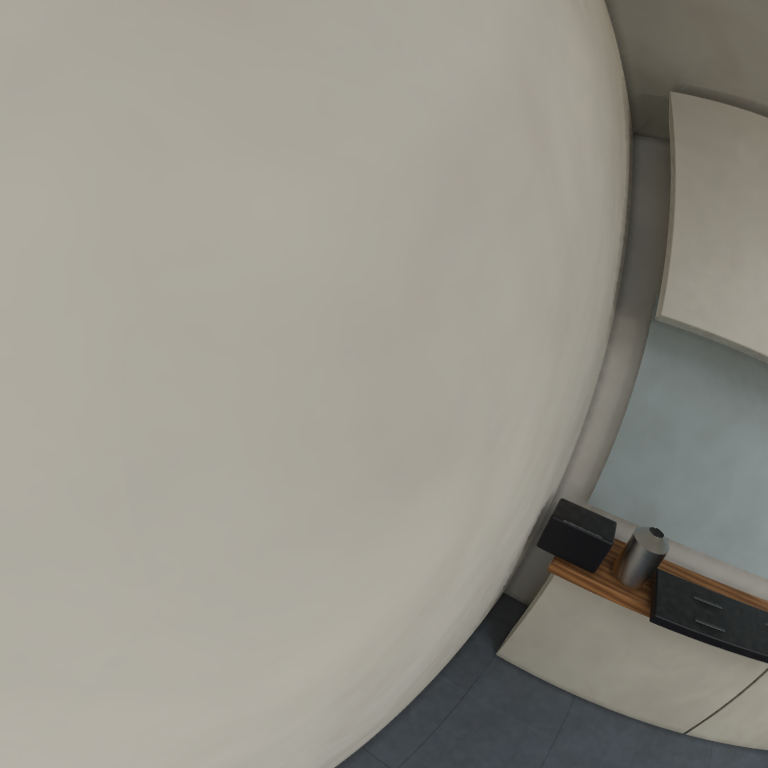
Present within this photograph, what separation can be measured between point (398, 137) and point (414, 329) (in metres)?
0.083

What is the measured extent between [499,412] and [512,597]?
2341 millimetres

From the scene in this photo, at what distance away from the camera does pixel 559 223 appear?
0.279 meters

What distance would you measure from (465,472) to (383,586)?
11.5 centimetres

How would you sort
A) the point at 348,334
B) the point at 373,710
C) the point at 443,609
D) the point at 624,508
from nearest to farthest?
the point at 348,334
the point at 443,609
the point at 373,710
the point at 624,508

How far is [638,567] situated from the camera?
0.923 m

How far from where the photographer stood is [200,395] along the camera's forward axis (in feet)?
0.276

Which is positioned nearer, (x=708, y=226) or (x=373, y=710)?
(x=373, y=710)

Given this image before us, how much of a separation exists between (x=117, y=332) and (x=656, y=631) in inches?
75.61

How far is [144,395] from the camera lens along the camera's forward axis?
0.234ft

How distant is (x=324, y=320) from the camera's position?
0.361 feet

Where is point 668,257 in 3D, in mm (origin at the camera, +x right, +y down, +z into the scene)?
(1057, -470, 872)

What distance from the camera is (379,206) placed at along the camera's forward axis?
0.110m

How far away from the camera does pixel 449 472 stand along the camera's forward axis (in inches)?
9.45

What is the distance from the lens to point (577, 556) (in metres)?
1.085

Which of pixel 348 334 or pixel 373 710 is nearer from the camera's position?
pixel 348 334

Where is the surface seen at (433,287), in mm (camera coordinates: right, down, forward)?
(23, -45, 151)

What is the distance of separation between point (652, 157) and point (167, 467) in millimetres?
2159

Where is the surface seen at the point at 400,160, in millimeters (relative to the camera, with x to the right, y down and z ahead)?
(6, -85, 109)

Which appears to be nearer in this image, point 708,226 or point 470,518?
point 470,518

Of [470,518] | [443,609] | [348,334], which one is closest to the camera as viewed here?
[348,334]

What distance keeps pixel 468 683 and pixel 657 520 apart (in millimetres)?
1329

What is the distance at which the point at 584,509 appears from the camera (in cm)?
120.8
